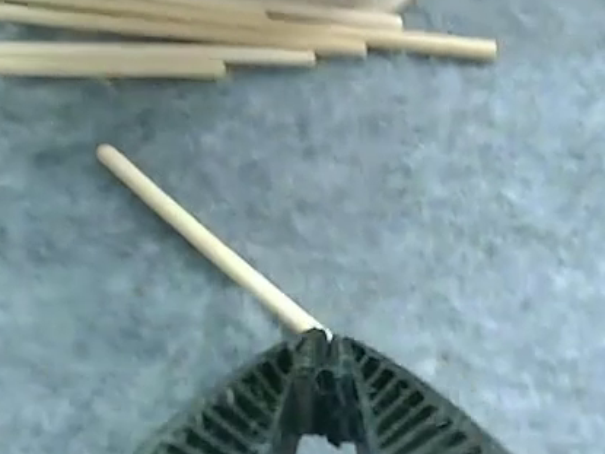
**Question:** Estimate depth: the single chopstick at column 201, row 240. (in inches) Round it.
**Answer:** 7 in.

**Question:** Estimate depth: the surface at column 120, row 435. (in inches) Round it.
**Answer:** 7 in.

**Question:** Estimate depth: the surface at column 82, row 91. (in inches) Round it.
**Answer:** 9 in.

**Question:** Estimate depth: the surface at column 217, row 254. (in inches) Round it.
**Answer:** 7 in.

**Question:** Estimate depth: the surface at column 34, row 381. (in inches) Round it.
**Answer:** 7 in.

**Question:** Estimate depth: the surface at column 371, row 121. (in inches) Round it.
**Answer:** 8 in.

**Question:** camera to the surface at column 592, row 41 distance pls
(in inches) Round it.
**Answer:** 8 in.

